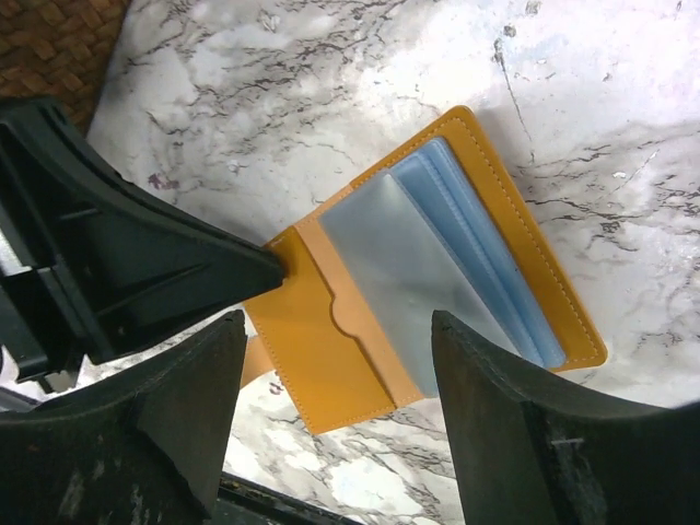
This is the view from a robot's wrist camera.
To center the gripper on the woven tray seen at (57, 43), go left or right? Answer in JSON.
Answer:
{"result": "left"}
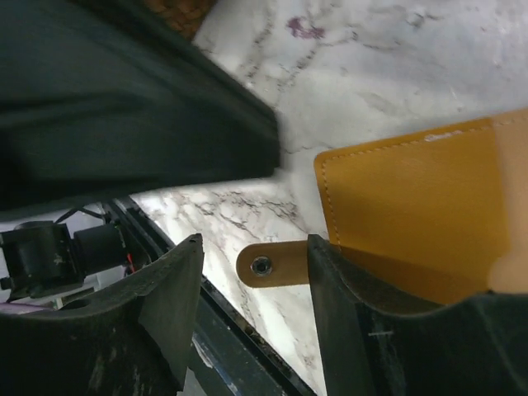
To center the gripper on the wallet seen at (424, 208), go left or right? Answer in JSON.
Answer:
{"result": "right"}
